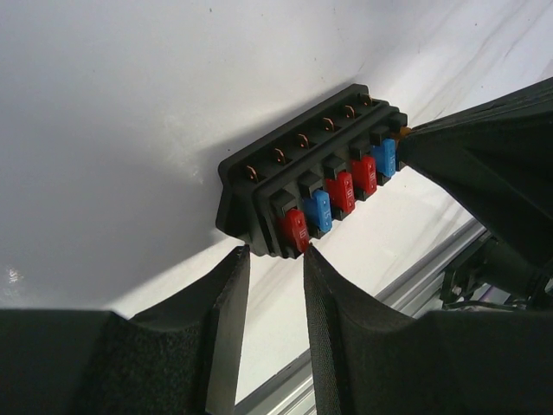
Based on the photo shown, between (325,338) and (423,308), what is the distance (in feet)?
1.166

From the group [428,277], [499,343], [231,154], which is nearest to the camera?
[499,343]

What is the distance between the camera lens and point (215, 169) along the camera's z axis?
0.465 ft

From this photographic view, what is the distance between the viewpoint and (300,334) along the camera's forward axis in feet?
0.761

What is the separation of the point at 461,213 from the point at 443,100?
0.161m

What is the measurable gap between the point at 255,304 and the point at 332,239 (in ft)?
0.212

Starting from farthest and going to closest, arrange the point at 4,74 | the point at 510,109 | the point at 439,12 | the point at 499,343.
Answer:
1. the point at 439,12
2. the point at 510,109
3. the point at 4,74
4. the point at 499,343

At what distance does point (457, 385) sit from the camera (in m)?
0.029

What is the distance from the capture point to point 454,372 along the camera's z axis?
30 mm

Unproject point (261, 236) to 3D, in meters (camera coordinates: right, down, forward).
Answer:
(-0.006, 0.011, 0.136)

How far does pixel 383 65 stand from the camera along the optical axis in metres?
0.191

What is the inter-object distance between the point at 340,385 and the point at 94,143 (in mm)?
100

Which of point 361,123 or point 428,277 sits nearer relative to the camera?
point 361,123

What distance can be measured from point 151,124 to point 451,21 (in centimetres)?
21.1

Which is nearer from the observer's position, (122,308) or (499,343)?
(499,343)

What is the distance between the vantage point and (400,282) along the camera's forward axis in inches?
12.67

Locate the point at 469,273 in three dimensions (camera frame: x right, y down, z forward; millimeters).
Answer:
(229, 78, 399)

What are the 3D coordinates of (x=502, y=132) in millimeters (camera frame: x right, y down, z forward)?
(80, -27, 119)

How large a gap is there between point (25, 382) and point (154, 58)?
10.6 centimetres

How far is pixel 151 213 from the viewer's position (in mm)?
130

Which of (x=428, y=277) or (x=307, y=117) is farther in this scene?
(x=428, y=277)

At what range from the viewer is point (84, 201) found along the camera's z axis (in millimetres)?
113

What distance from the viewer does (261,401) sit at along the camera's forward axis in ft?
0.748
